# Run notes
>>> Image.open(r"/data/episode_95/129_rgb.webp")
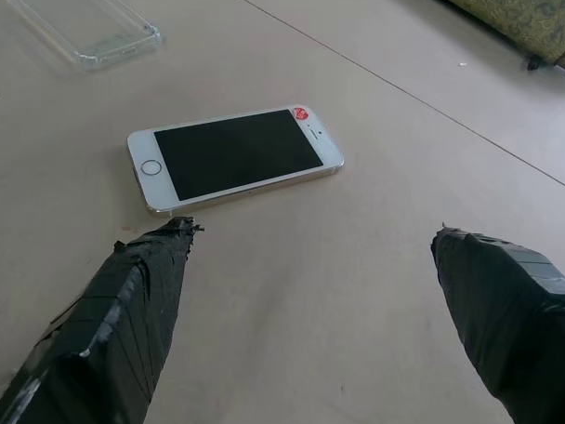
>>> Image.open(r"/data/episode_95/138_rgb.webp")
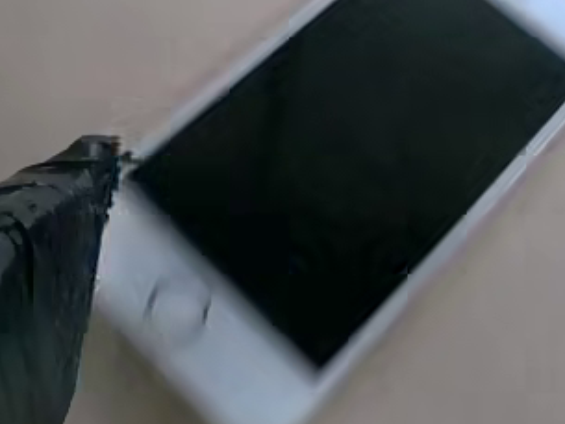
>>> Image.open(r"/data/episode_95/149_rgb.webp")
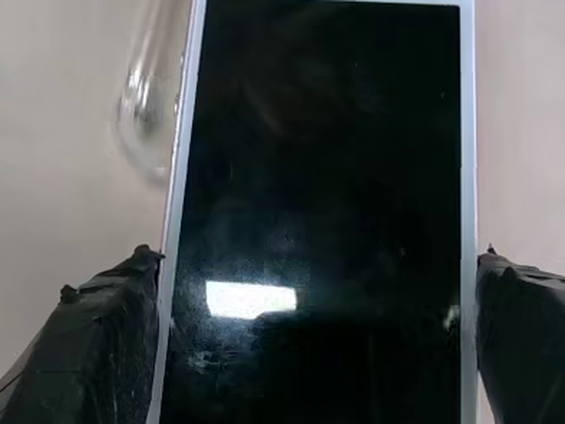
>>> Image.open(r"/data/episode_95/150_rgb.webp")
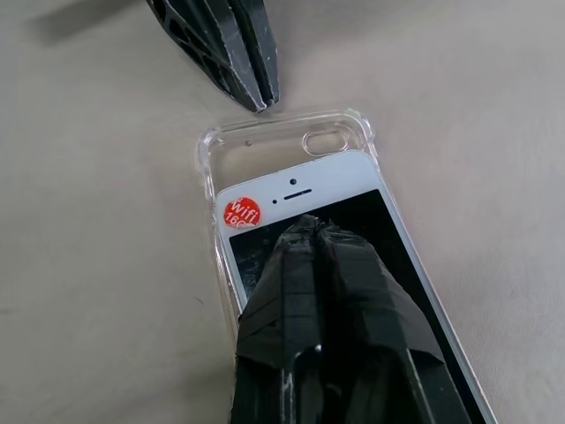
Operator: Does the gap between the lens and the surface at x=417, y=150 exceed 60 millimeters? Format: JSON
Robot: {"result": true}
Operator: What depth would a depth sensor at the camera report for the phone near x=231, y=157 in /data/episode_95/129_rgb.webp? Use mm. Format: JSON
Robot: {"result_mm": 206}
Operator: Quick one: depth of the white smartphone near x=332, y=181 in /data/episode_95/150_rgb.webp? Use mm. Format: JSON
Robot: {"result_mm": 112}
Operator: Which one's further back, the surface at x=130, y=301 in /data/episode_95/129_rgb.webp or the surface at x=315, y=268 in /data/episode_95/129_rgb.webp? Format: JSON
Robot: {"result": "surface at x=315, y=268 in /data/episode_95/129_rgb.webp"}
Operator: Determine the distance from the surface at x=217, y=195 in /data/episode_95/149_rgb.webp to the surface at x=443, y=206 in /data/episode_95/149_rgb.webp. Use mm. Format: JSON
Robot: {"result_mm": 38}
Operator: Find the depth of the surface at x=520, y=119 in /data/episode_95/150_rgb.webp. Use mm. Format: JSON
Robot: {"result_mm": 129}
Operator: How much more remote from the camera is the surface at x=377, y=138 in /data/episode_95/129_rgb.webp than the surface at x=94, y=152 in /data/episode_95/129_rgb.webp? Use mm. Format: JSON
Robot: {"result_mm": 57}
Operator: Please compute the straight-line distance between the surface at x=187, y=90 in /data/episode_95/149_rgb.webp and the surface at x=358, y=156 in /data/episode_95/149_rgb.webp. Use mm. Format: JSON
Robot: {"result_mm": 33}
